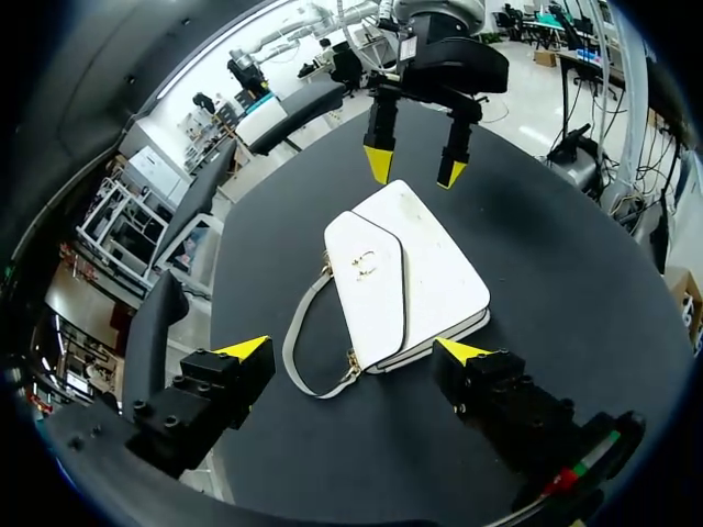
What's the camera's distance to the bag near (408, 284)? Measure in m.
It's about 0.21 m away.
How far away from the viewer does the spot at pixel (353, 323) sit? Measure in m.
Maybe 0.22 m.
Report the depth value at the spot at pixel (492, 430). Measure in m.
Roughly 0.05 m from the viewpoint.
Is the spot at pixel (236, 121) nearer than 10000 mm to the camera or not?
yes
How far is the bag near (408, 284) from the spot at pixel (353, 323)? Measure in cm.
Around 7 cm, point to point.
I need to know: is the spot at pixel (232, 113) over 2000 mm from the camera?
yes
